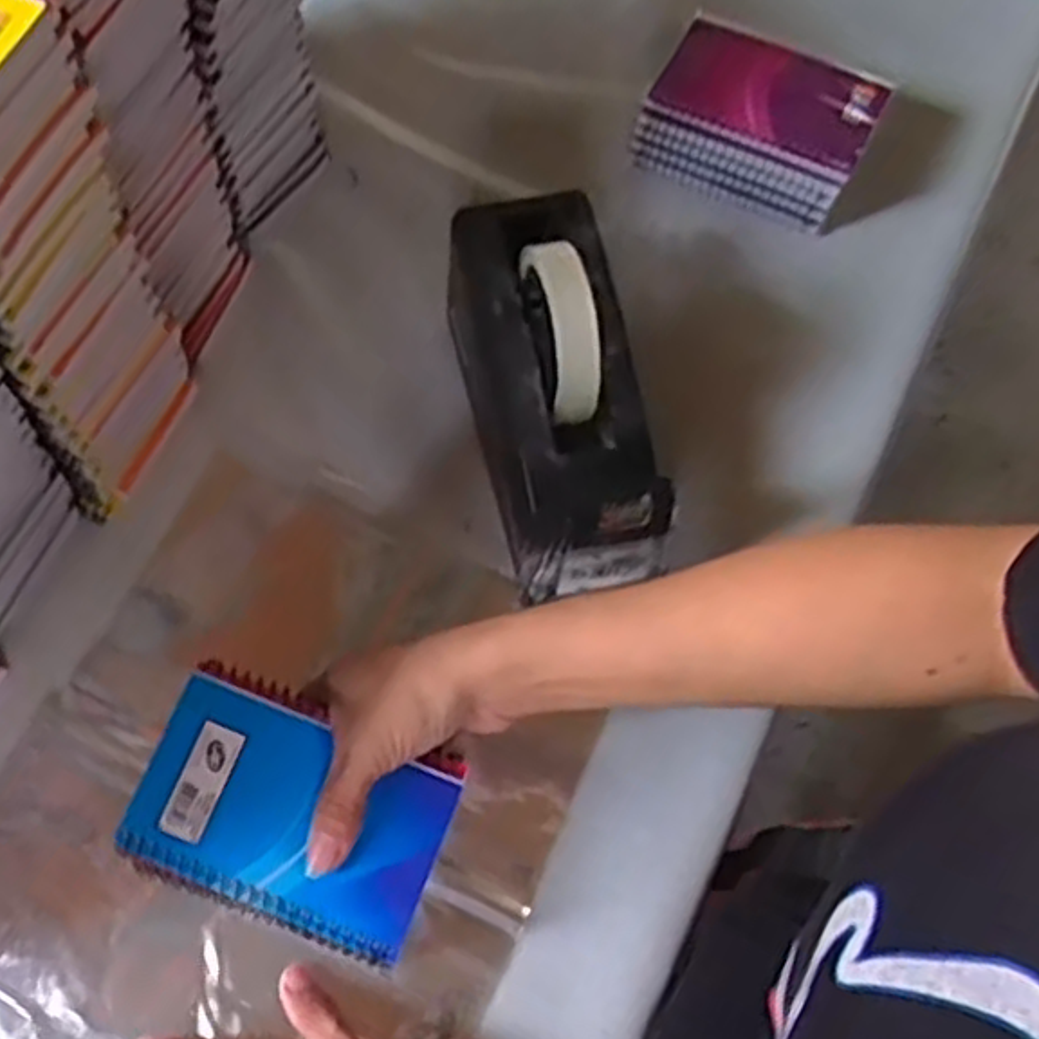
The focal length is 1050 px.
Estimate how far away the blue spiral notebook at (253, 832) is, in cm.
45.6
